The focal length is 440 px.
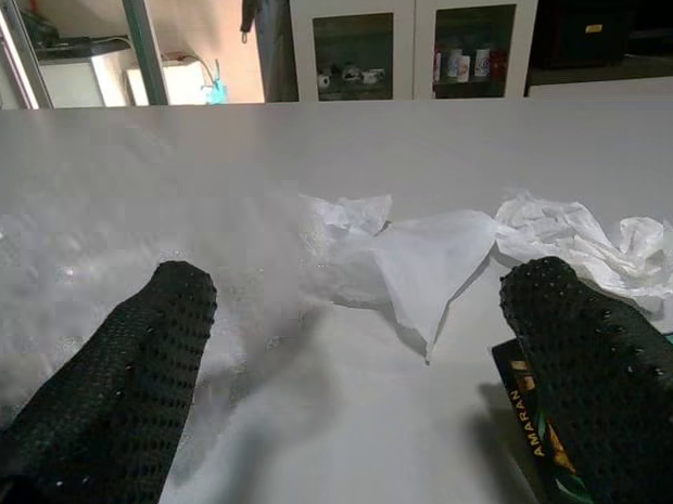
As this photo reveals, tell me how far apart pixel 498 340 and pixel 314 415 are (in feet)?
0.276

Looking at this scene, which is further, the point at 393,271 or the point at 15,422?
the point at 393,271

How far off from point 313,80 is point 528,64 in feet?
1.930

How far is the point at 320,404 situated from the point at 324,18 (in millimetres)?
1169

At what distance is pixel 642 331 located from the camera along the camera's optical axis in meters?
0.069

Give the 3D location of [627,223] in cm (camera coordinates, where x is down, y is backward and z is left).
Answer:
(-1.4, -22.3, -14.7)

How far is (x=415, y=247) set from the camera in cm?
20.2

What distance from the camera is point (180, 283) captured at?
0.087m

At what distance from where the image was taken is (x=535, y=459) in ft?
0.425

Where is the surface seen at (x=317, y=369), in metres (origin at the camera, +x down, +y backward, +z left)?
(0.047, -0.177, 0.008)

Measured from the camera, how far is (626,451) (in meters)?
0.066

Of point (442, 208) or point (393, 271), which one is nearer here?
point (393, 271)

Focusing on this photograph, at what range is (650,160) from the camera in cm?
34.6

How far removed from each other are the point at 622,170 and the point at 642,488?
0.332 m

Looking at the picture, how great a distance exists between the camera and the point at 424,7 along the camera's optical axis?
43.50 inches

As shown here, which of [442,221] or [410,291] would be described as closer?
[410,291]

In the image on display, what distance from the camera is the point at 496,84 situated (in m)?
1.229
